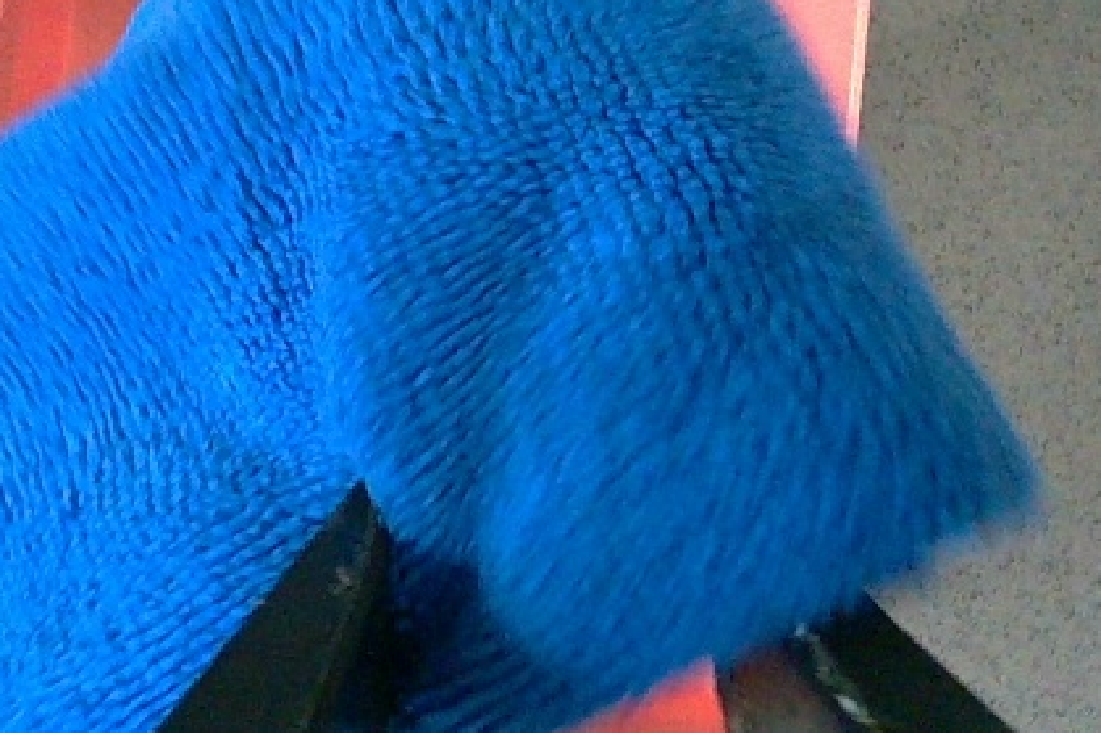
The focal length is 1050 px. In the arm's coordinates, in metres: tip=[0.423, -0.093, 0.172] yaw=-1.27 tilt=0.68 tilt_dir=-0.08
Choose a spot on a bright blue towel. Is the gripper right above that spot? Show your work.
Bright blue towel: at (392, 342)
Spot straight below the gripper: (524, 510)
Gap right in the image: about -0.015 m
Gap up in the image: about 0.016 m
Image right, in the arm's axes = (cos(yaw), sin(yaw)) = (cos(-1.27), sin(-1.27)) = (0.296, -0.955)
Image up, in the arm's axes = (-sin(yaw), cos(yaw)) = (0.955, 0.296)
Move = gap right * image right + gap up * image up = -0.015 * (0.296, -0.955) + 0.016 * (0.955, 0.296) = (0.011, 0.019) m
Goal = tip + move = (0.423, -0.093) + (0.011, 0.019) = (0.434, -0.074) m
Length of the move = sqrt(0.011^2 + 0.019^2) = 0.022 m
Lined up (within 0.02 m)? 0.022 >= 0.02, so no
